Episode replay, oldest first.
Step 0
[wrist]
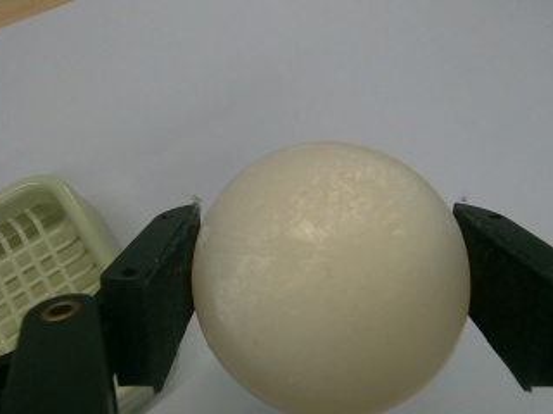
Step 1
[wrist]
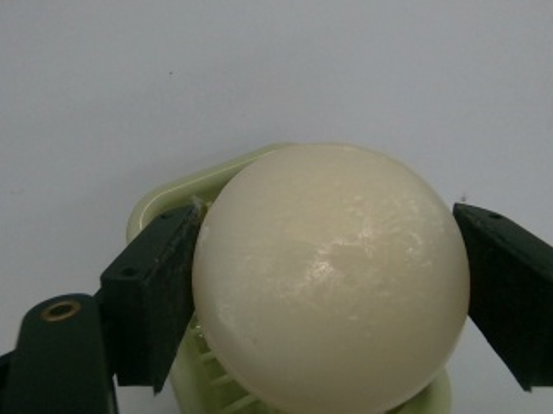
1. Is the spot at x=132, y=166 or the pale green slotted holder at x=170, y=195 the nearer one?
the pale green slotted holder at x=170, y=195
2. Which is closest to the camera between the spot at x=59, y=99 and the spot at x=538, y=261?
the spot at x=538, y=261
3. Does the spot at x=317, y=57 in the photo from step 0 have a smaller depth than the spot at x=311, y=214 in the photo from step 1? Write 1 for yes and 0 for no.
0
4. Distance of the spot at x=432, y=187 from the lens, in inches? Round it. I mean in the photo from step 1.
7 inches
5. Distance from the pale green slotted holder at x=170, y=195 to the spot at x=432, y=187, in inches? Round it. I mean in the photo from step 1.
5 inches
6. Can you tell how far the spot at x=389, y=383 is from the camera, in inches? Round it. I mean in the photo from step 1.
3 inches
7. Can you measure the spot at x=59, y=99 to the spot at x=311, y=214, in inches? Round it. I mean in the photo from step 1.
7 inches
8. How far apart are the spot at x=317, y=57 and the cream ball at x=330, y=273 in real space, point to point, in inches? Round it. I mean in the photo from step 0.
9 inches
